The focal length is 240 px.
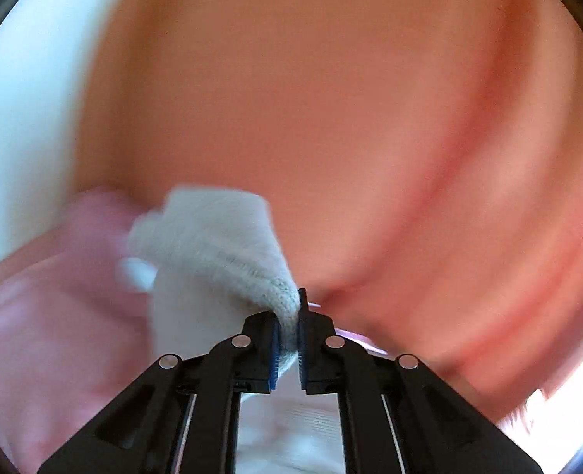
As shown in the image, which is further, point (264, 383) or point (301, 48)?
point (301, 48)

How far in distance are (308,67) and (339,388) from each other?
24.4cm

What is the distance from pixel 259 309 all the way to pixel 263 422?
24.1 centimetres

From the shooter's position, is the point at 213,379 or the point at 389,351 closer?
the point at 213,379

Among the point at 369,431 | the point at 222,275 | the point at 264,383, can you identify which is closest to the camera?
the point at 369,431

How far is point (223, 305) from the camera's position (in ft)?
0.352

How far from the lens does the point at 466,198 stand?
0.732ft

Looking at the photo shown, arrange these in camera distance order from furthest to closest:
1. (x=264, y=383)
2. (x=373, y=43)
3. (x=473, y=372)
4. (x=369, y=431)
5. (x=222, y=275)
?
(x=473, y=372) → (x=373, y=43) → (x=222, y=275) → (x=264, y=383) → (x=369, y=431)

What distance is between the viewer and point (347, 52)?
17.7 centimetres

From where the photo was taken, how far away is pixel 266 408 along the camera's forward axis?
0.814 feet

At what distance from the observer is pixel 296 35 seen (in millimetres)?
167

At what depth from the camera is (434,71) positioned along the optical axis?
0.563ft

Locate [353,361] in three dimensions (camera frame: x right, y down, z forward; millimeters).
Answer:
(18, 36, 62)

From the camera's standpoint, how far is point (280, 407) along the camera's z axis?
25.5cm

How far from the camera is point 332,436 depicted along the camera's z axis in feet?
0.798

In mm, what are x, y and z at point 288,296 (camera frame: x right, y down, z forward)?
(-1, 23, 91)

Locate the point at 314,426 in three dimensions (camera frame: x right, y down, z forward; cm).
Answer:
(3.2, 25.5, 24.8)

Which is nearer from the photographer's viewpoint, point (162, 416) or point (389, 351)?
point (162, 416)

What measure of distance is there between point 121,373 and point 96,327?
2.47 inches

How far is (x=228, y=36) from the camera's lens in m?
0.170

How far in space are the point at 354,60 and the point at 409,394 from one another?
0.831 feet

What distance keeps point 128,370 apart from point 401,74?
17.12 inches

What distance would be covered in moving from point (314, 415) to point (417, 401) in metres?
0.297
